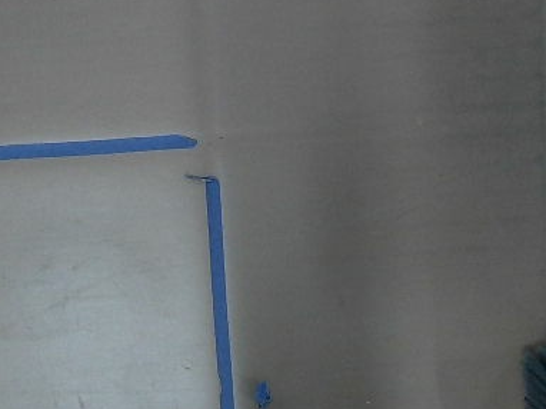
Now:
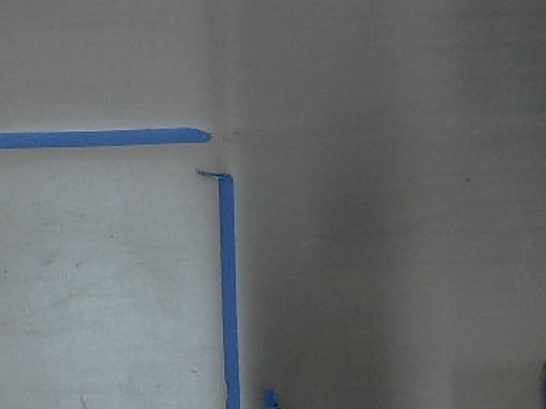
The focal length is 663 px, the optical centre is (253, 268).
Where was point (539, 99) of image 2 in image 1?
[502, 97]
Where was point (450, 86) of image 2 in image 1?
[419, 88]
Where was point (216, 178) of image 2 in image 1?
[203, 180]
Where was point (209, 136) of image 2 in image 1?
[195, 142]
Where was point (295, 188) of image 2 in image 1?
[278, 187]
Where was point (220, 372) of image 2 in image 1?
[213, 368]
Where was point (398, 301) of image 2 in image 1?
[380, 292]
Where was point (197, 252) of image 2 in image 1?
[188, 252]
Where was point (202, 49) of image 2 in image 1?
[186, 61]
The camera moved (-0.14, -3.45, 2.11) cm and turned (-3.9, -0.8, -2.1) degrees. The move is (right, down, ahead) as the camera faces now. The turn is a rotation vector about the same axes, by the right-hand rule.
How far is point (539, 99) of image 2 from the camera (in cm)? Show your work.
In image 1: (502, 97)
Lens distortion: small
Corrected for the turn = (502, 97) rotated by (3.9, 0.8, 2.1) degrees = (525, 57)
Shift in y = 57 - 99 = -42 px
Pixels from centre = 57 - 268 = -211 px
Depth = (focal length * move down - pixels from centre * move ahead) / shift = (663 * (-3.45) - (-211) * 2.11) / (-42) = (-2287.35 - (-445.21)) / (-42) = -1842.14 / (-42) = 43.9 cm
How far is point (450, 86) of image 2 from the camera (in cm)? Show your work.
In image 1: (419, 88)
Lens distortion: small
Corrected for the turn = (419, 88) rotated by (3.9, 0.8, 2.1) degrees = (440, 44)
Shift in y = 44 - 86 = -42 px
Pixels from centre = 44 - 268 = -224 px
Depth = (focal length * move down - pixels from centre * move ahead) / shift = (663 * (-3.45) - (-224) * 2.11) / (-42) = (-2287.35 - (-472.64)) / (-42) = -1814.71 / (-42) = 43.2 cm
